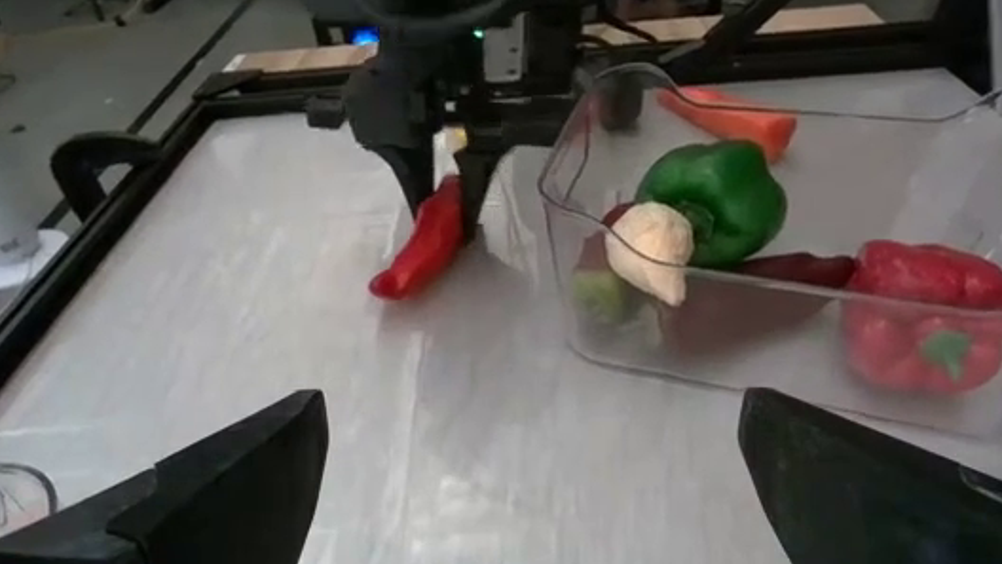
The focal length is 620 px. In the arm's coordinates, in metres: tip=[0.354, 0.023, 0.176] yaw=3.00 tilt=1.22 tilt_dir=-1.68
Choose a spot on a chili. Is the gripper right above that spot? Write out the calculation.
Chili: at (420, 251)
Spot straight below the gripper: below the picture
Error right in the picture: about -0.059 m
Error up in the picture: about 0.256 m
Picture right, in the arm's axes = (cos(yaw), sin(yaw)) = (cos(3.00), sin(3.00)) = (-0.990, 0.141)
Picture up, in the arm's axes = (-sin(yaw), cos(yaw)) = (-0.141, -0.990)
Move = error right * picture right + error up * picture up = -0.059 * (-0.990, 0.141) + 0.256 * (-0.141, -0.990) = (0.022, -0.262) m
Goal = tip + move = (0.354, 0.023) + (0.022, -0.262) = (0.376, -0.239) m
Length of the move = sqrt(0.022^2 + (-0.262)^2) = 0.263 m
Lined up (within 0.02 m)? 0.263 >= 0.02, so no
